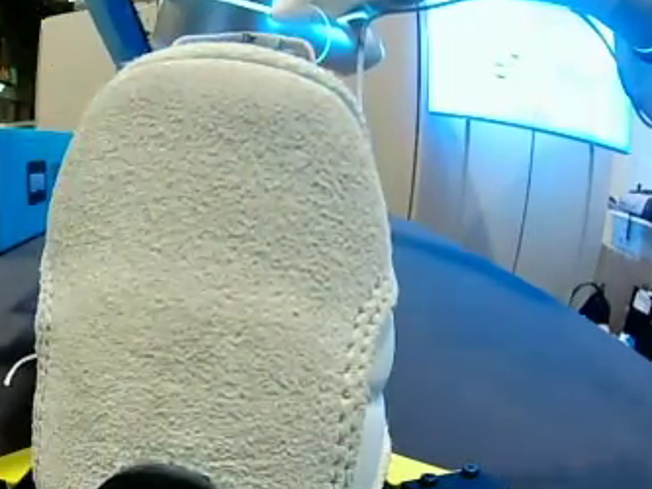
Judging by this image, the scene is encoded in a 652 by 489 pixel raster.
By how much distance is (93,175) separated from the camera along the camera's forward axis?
0.189ft

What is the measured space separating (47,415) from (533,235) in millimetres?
2760

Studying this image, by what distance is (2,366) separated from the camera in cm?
15.8

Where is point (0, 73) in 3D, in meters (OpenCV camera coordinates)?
(-4.591, -2.849, 4.444)

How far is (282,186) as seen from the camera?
0.204 feet

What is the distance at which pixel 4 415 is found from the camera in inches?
4.87

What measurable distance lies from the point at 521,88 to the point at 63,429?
6.880 feet

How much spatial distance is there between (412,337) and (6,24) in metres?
7.204

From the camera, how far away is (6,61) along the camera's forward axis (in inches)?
177.30

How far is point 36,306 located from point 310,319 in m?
0.269

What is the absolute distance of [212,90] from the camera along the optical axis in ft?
0.202

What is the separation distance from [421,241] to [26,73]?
268.00 inches

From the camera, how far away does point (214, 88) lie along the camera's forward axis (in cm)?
6.2

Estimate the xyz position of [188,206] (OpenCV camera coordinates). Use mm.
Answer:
(-20, -6, 59)

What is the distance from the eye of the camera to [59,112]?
7.247 feet

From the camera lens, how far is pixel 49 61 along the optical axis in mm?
2119

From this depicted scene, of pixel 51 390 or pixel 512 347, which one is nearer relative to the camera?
pixel 51 390

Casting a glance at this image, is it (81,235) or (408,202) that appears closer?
(81,235)

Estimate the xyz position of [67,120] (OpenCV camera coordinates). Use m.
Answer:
(-1.605, -0.872, 2.227)

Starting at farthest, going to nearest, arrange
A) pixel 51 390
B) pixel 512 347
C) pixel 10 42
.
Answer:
pixel 10 42 → pixel 512 347 → pixel 51 390

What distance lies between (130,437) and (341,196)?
4.9 cm

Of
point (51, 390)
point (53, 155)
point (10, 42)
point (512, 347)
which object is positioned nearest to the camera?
point (51, 390)

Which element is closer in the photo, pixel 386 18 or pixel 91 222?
pixel 91 222
